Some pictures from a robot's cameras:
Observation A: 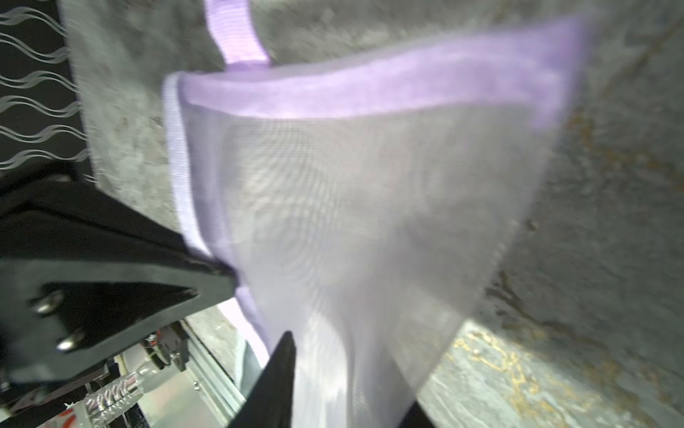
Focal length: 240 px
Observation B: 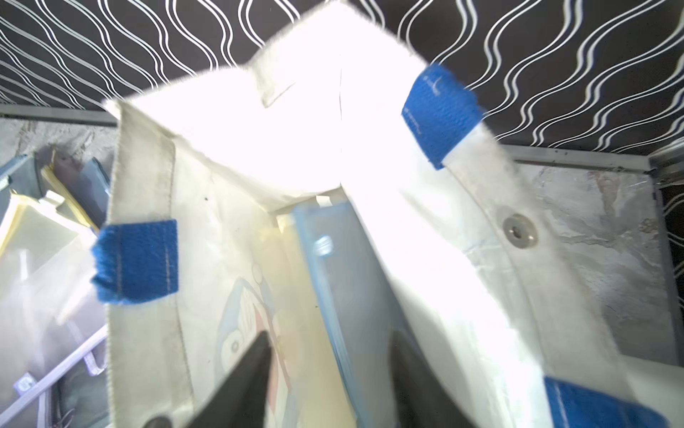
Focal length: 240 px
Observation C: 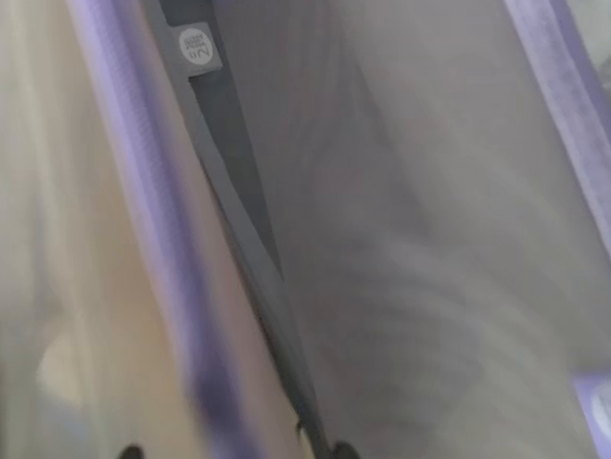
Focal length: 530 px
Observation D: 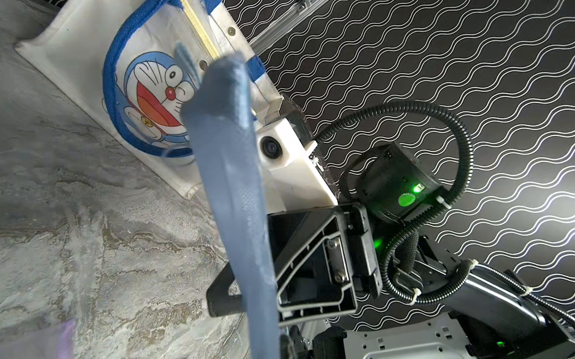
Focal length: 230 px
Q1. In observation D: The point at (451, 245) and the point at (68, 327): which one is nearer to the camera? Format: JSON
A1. {"result": "point at (68, 327)"}

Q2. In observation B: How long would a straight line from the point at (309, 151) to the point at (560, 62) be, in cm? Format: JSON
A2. {"result_cm": 25.8}

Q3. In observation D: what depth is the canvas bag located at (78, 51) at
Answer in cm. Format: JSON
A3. {"result_cm": 26.0}

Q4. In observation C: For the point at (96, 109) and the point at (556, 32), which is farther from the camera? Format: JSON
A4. {"result": "point at (556, 32)"}

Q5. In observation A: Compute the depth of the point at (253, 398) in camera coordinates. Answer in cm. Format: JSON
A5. {"result_cm": 6.4}

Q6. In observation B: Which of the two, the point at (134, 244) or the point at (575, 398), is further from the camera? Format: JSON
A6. {"result": "point at (134, 244)"}

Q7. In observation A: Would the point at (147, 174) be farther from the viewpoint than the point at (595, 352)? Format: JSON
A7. {"result": true}

